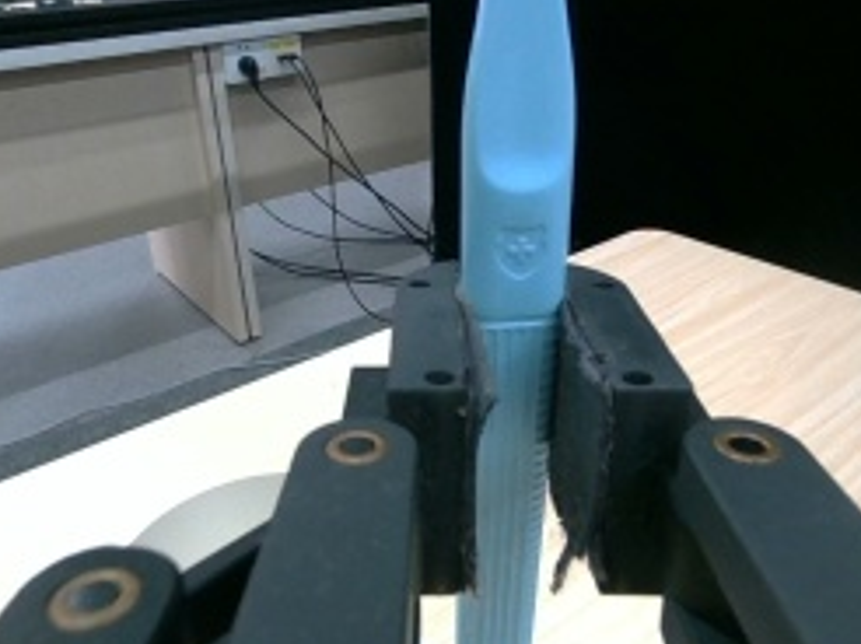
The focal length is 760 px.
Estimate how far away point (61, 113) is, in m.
1.295
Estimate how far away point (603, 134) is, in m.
1.235
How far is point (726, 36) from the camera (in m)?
1.003
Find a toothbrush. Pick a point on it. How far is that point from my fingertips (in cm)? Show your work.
Where the fingertips would meet: at (513, 316), depth ≈ 11.2 cm
Toothbrush: at (519, 71), depth ≈ 7.9 cm
Forward = object depth − fingertip depth = 7.9 − 11.2 = -3.3 cm
Right of the fingertips ≈ -0.2 cm
Down from the fingertips ≈ -2.7 cm
Straight-line distance = √(forward² + right² + down²) = √((-3.3)² + (-0.2)² + (-2.7)²) = 4.3 cm
